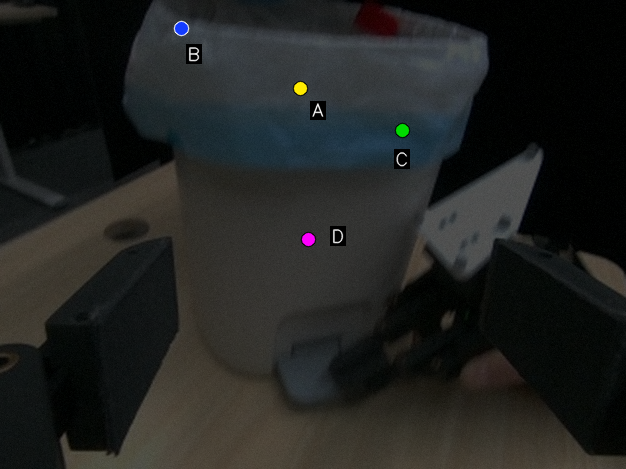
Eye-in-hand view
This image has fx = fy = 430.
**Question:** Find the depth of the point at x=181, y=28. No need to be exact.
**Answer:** 19 cm.

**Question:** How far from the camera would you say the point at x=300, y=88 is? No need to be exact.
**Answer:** 19 cm.

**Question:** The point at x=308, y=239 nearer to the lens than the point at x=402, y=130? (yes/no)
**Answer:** No.

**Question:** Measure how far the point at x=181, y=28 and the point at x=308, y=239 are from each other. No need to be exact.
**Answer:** 13 cm.

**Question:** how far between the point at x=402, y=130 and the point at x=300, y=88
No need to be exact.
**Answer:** 6 cm.

